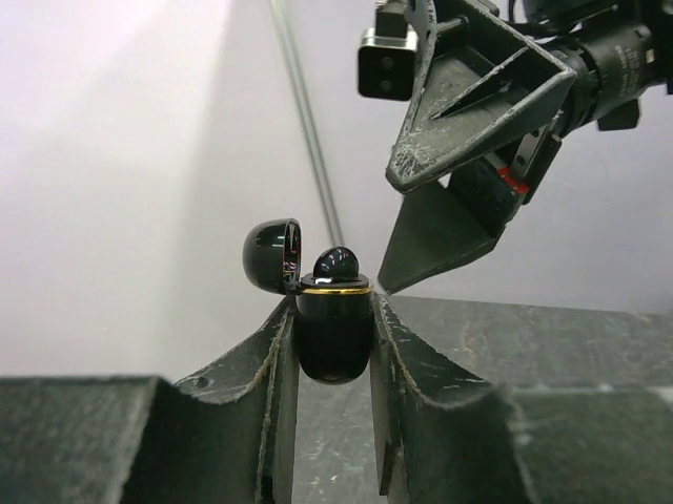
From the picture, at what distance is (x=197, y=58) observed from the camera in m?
0.794

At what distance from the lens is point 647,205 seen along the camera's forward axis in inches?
26.32

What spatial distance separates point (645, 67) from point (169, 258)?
0.721 metres

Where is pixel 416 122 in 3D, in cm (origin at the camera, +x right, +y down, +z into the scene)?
(3.0, -5.4, 16.8)

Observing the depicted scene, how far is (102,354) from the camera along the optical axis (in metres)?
0.664

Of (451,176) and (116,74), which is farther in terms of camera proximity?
(116,74)

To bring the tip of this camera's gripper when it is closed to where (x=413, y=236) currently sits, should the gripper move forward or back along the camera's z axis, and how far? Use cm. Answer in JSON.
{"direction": "forward", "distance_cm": 10.2}

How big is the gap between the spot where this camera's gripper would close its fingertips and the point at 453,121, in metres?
0.089

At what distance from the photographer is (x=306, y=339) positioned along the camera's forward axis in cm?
12.3

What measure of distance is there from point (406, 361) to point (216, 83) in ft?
2.846

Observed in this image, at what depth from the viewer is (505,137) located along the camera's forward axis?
0.164m

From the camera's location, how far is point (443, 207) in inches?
10.38

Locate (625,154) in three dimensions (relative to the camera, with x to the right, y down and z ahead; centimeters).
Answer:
(45.8, -16.1, 66.1)

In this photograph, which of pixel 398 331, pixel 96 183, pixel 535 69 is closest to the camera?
pixel 398 331

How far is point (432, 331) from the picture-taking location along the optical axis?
801 millimetres

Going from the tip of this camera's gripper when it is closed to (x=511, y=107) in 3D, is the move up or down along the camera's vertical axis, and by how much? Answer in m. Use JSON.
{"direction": "up", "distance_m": 0.080}

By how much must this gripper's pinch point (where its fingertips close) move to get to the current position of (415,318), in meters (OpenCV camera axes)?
(0.155, 0.117, 0.714)

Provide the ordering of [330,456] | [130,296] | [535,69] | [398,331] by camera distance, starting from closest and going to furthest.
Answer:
[398,331], [535,69], [330,456], [130,296]

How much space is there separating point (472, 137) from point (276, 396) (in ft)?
0.421

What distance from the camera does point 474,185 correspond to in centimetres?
24.7

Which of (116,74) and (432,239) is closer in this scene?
(432,239)

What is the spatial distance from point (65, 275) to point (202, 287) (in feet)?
0.776

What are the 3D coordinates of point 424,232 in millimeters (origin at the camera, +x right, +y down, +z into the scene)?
(50, -13, 253)

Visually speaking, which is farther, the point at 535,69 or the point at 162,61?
the point at 162,61

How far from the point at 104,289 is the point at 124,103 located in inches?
12.32

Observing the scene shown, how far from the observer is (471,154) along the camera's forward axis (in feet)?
0.528

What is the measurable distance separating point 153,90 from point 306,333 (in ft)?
2.477
